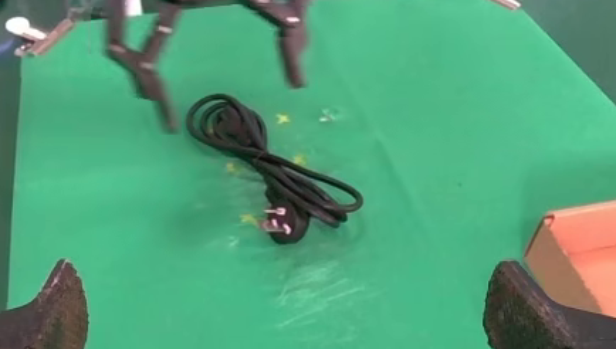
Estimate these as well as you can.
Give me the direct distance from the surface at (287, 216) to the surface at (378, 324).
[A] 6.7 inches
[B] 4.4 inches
[B] 4.4 inches
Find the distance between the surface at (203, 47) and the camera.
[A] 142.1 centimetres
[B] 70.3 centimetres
[B] 70.3 centimetres
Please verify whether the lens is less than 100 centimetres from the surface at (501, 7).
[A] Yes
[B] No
[A] Yes
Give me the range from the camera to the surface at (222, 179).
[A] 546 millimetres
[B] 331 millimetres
[A] 546 millimetres
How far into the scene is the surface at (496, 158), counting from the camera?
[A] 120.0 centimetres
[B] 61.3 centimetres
[B] 61.3 centimetres
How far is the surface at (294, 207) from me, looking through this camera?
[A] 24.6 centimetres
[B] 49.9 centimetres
[B] 49.9 centimetres
